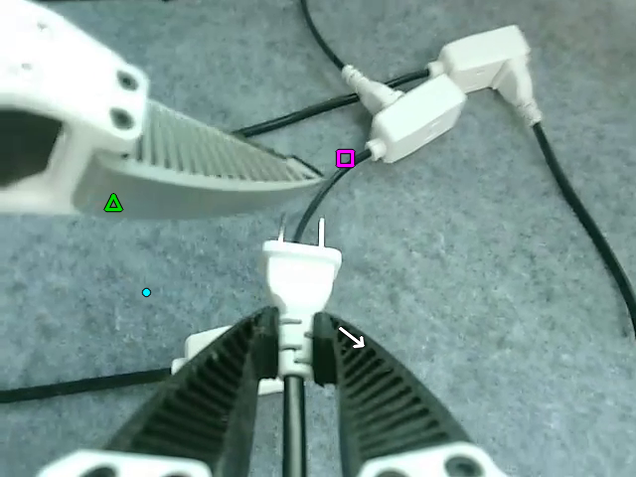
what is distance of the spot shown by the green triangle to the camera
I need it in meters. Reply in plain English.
The spot shown by the green triangle sits 0.103 metres from the camera.
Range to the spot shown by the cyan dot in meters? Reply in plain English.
The spot shown by the cyan dot has a depth from the camera of 0.209 metres.
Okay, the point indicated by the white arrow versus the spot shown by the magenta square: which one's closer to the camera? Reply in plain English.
Between the point indicated by the white arrow and the spot shown by the magenta square, the one closer to the camera is the point indicated by the white arrow.
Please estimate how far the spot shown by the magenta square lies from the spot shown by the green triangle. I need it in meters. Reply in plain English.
In the real scene, the spot shown by the magenta square and the spot shown by the green triangle are separated by 0.157 metres, point to point.
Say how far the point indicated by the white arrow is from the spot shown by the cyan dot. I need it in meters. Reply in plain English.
A straight line from the point indicated by the white arrow to the spot shown by the cyan dot would be 0.134 metres long.
